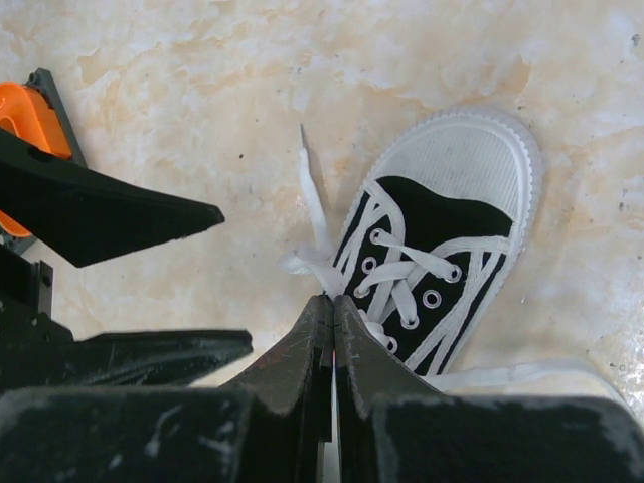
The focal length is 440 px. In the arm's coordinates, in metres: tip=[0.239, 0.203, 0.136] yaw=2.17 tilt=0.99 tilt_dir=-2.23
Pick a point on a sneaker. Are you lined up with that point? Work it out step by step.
Sneaker: pixel (443, 210)
Going straight down, the gripper lands at: (390, 294)
Offset right in the image ≈ 0.022 m
Offset up in the image ≈ 0.041 m
Image right, in the arm's axes = (cos(yaw), sin(yaw)) = (cos(2.17), sin(2.17)) = (-0.564, 0.826)
Image up, in the arm's axes = (-sin(yaw), cos(yaw)) = (-0.826, -0.564)
Move = offset right · image right + offset up · image up = 0.022 · (-0.564, 0.826) + 0.041 · (-0.826, -0.564) = (-0.046, -0.005) m
New position = tip + move = (0.239, 0.203) + (-0.046, -0.005) = (0.193, 0.198) m
Distance to move = √((-0.046)² + (-0.005)²) = 0.046 m
Lined up (within 0.02 m)? 0.046 ≥ 0.02, so no
